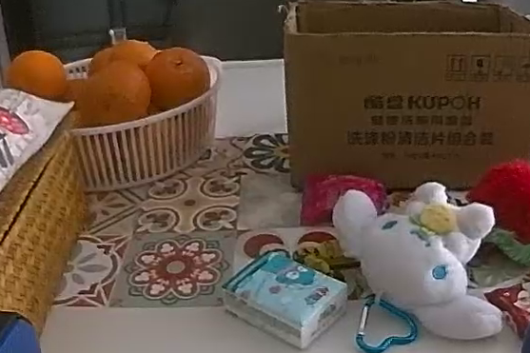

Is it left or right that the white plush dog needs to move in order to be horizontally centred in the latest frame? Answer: left
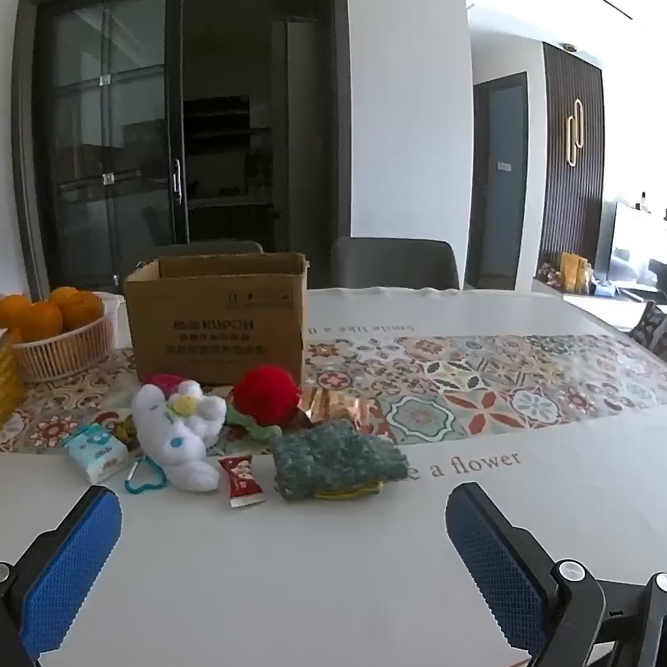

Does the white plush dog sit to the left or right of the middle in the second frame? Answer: left
